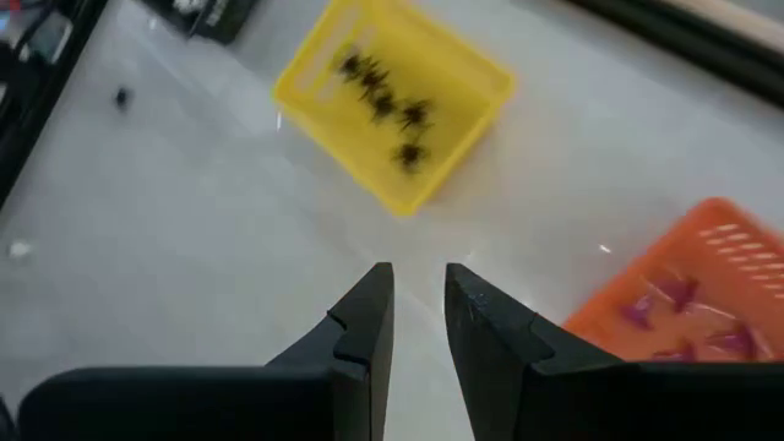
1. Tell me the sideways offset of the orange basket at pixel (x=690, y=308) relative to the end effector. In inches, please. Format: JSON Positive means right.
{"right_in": 6.9}
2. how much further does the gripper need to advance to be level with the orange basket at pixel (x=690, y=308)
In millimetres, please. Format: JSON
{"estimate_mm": 113}
